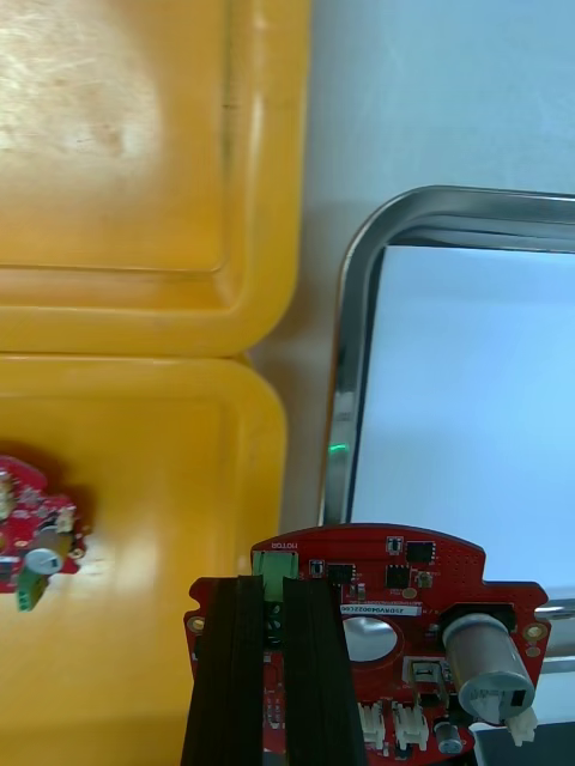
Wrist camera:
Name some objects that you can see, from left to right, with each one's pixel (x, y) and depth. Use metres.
yellow plastic tray: [151, 150]; 0.188 m
yellow plastic tray: [177, 466]; 0.232 m
silver metal tray: [445, 217]; 0.186 m
white paper sheet: [468, 432]; 0.247 m

